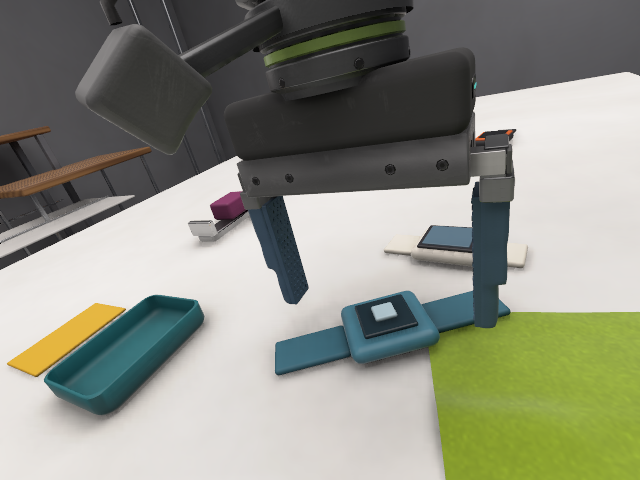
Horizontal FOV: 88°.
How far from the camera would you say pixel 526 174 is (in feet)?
1.320

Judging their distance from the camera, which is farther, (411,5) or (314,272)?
(314,272)

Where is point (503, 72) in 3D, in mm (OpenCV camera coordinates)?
(1113, -1016, 2005)

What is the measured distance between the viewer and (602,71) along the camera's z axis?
5.976ft

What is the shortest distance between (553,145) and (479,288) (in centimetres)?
43.0

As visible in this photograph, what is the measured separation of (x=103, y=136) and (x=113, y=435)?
100.69 inches

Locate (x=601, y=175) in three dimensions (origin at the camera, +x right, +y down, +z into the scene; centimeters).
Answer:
(30.3, -6.9, 35.6)

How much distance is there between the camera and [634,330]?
181mm

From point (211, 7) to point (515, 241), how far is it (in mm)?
3069

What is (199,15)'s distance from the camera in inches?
103.48

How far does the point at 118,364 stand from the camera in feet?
0.821

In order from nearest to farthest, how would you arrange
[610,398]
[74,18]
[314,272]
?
1. [610,398]
2. [314,272]
3. [74,18]

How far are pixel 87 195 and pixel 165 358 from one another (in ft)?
7.824

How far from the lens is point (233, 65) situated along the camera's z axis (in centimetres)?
271.8

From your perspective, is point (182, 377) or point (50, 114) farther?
point (50, 114)

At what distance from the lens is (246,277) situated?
0.330 metres

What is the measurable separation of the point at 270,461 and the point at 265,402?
0.114ft

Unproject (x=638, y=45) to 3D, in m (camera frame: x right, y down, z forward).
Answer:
(1.654, -1.010, 1.717)

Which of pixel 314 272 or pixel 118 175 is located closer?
pixel 314 272

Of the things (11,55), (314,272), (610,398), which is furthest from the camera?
(11,55)

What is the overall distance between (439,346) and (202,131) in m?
3.168

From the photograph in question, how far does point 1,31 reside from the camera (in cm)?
175.8

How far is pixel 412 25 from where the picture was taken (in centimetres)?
207.8
